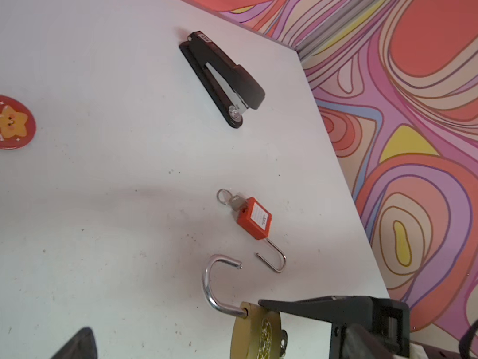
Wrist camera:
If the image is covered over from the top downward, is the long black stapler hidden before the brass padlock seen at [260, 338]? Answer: yes
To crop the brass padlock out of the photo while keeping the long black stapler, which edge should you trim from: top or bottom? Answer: bottom
